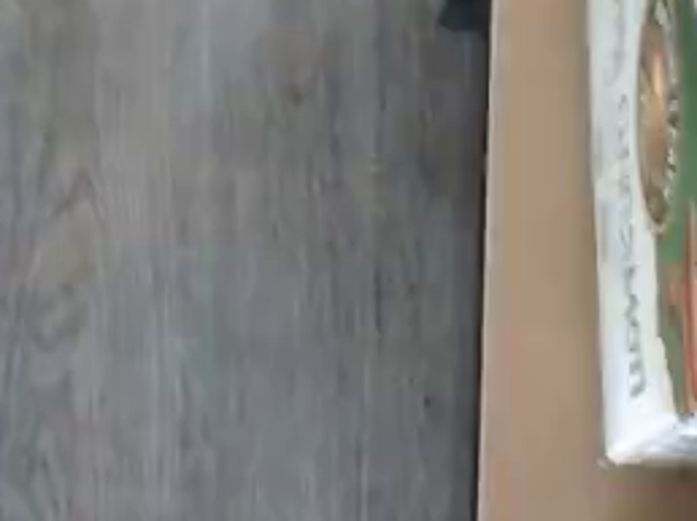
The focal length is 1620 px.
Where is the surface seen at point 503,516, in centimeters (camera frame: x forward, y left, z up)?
(38.6, -3.7, -6.1)

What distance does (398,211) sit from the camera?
0.49m

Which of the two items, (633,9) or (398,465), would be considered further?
(398,465)

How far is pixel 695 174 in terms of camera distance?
0.29m

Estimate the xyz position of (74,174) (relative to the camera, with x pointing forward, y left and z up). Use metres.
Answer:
(0.488, 0.080, 0.025)

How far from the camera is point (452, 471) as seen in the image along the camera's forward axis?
1.532 ft

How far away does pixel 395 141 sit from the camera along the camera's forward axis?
49.2 centimetres

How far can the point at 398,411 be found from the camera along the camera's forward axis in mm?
471

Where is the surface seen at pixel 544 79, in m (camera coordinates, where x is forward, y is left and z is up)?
(0.411, -0.050, 0.046)

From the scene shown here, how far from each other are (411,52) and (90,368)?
13.5 centimetres

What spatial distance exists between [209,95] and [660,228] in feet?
0.69

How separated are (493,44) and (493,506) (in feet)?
0.39

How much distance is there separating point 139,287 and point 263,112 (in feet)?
0.21

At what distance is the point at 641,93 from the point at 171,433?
0.630 feet

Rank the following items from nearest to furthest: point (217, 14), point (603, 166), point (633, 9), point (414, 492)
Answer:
point (633, 9) → point (603, 166) → point (414, 492) → point (217, 14)

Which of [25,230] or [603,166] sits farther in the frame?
[25,230]

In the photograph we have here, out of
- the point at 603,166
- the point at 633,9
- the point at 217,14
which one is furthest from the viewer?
the point at 217,14

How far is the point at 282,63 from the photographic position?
0.50 meters

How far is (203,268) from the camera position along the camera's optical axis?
0.48 metres

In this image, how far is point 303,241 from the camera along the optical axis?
48.4cm

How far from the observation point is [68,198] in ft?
1.59

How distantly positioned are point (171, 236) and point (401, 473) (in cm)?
9.7
